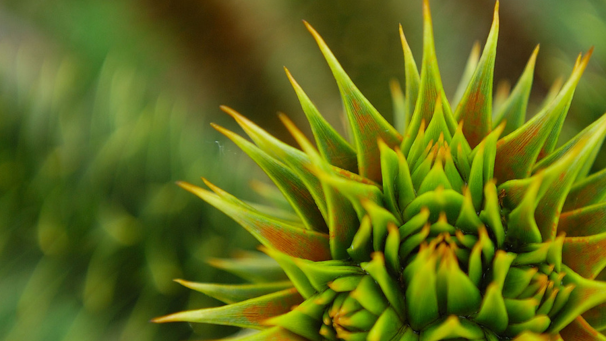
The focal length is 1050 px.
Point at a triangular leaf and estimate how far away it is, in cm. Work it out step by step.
Pixel: (360, 117)
Opposite edges: (305, 22), (380, 175)
Size in pixels = √((380 - 305)² + (175 - 22)²) = 170 px
True size ≈ 2.7 cm
Distance = focal length · true size / size in pixels = 1050 · 2.7 / 170 = 16.7 cm
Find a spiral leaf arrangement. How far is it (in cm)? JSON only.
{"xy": [443, 303], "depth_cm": 15.9}
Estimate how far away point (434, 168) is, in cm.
15.9
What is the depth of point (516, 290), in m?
0.157
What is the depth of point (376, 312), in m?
0.157
